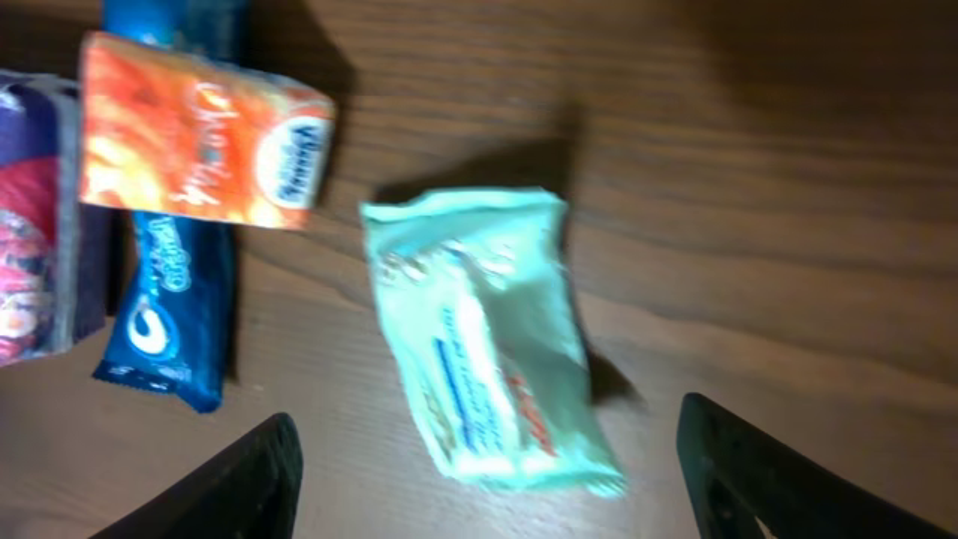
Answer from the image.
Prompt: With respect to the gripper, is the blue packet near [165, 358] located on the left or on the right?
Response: left

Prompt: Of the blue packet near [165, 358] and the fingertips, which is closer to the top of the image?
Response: the blue packet near [165, 358]

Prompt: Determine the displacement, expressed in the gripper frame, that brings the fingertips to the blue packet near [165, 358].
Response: left: 5.4in, down: 2.2in and forward: 4.2in

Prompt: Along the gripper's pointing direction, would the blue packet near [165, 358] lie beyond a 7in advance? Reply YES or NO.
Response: NO

